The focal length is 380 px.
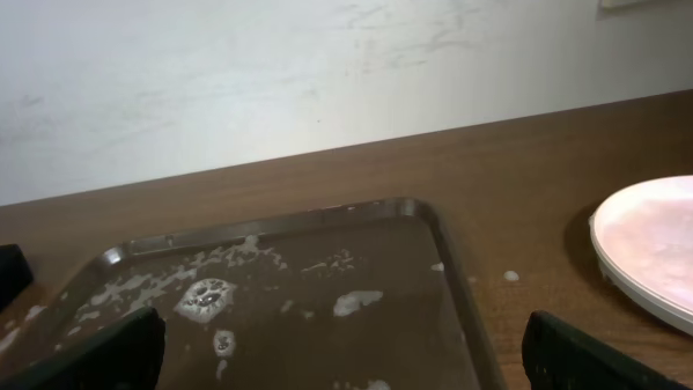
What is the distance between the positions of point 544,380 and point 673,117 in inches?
23.77

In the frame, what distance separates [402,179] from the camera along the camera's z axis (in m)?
0.502

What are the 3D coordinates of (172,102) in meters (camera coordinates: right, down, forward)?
(-0.278, -0.149, 0.594)

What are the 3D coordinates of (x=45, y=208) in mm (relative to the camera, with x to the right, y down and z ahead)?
(-524, 24, 641)

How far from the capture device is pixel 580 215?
373 millimetres

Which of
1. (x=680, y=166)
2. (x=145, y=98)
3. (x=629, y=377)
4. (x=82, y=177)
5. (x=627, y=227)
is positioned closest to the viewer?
(x=629, y=377)

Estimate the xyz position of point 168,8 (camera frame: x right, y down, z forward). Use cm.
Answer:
(-25.6, -26.8, 52.8)

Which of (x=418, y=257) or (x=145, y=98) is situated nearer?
(x=418, y=257)

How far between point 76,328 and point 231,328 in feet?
0.550

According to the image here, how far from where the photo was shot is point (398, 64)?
1.849 ft

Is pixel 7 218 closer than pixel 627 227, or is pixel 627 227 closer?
pixel 627 227

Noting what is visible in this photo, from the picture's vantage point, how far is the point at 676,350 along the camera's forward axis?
0.244 m

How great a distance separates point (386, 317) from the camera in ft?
0.999

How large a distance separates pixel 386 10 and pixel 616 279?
43.2cm

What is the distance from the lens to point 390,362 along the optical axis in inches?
10.61

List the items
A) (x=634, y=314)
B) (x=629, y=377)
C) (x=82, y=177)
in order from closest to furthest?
1. (x=629, y=377)
2. (x=634, y=314)
3. (x=82, y=177)

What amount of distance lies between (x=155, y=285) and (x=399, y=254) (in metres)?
0.260

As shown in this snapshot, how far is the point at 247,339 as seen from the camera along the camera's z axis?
31.1 cm

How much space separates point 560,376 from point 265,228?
1.286ft

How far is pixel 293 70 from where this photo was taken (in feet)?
1.868

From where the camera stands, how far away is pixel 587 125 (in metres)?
0.536

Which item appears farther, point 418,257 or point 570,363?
point 418,257

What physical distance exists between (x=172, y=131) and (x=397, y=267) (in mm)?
464
